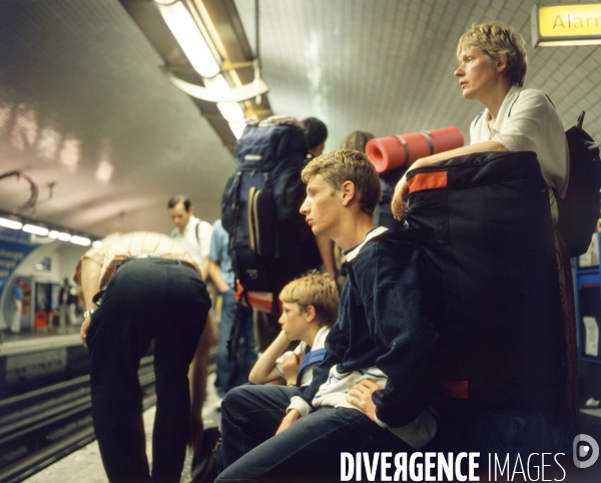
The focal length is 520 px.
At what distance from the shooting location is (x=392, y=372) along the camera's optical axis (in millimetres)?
1277

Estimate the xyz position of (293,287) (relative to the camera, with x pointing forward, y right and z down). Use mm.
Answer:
(2500, -31, 219)

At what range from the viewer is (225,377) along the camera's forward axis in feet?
13.4

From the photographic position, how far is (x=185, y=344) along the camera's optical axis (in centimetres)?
246

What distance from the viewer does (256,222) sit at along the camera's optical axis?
2.63m

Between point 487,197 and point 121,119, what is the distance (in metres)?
7.89

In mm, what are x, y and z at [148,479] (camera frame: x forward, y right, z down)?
(2326, -679, 1065)

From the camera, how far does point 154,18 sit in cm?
542

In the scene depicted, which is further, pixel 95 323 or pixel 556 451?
pixel 95 323

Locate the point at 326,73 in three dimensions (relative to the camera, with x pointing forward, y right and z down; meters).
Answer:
(6.05, 0.30, -1.96)

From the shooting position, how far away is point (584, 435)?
1.41 metres

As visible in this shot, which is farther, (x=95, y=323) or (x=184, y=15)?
(x=184, y=15)

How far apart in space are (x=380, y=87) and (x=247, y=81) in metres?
1.58

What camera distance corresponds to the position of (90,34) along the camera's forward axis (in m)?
5.93

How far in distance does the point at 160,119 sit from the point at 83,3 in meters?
3.39

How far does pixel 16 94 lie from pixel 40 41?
1.17m

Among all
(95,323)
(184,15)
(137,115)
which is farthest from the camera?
(137,115)

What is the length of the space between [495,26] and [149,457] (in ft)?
10.1

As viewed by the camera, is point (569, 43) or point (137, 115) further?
point (137, 115)

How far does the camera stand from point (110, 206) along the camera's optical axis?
1312 cm

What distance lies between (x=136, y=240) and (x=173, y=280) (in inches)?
14.4

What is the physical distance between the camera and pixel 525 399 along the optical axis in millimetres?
1321

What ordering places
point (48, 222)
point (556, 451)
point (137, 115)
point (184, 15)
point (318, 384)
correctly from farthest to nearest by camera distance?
point (48, 222) > point (137, 115) > point (184, 15) > point (318, 384) > point (556, 451)
